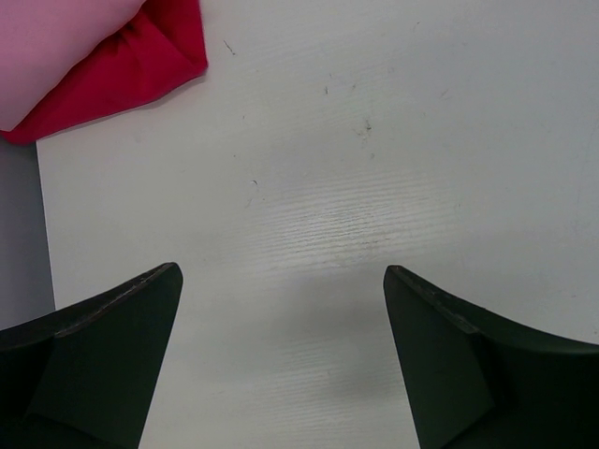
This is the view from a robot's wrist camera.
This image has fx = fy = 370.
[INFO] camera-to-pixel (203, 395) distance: 11.1 inches
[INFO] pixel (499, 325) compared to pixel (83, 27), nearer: pixel (499, 325)
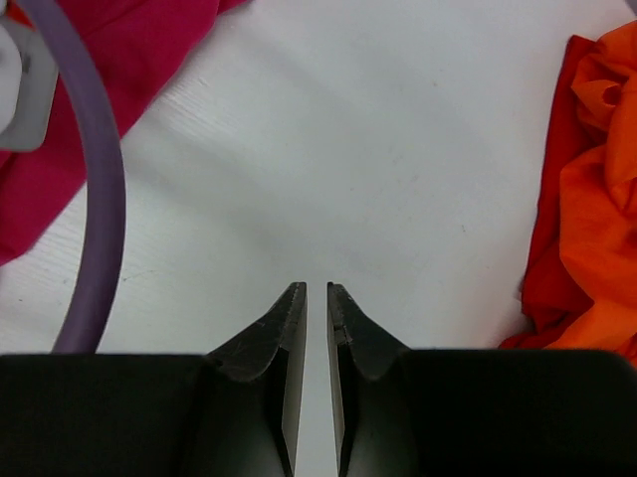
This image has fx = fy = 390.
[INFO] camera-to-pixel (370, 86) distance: 11.2 inches
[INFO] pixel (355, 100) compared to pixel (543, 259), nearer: pixel (355, 100)
